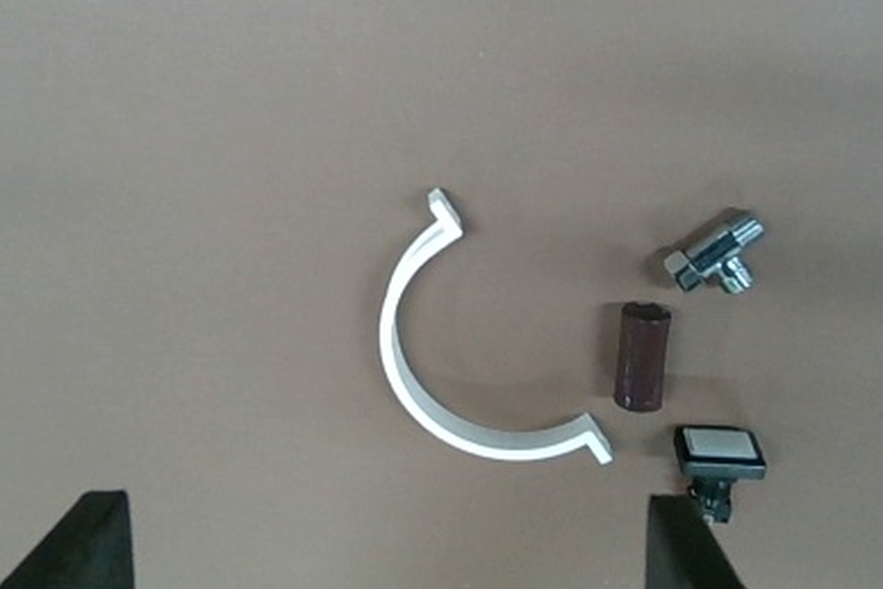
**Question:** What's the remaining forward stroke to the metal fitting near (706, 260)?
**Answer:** 35.2 cm in the pointing direction.

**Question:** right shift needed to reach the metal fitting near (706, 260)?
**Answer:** yes

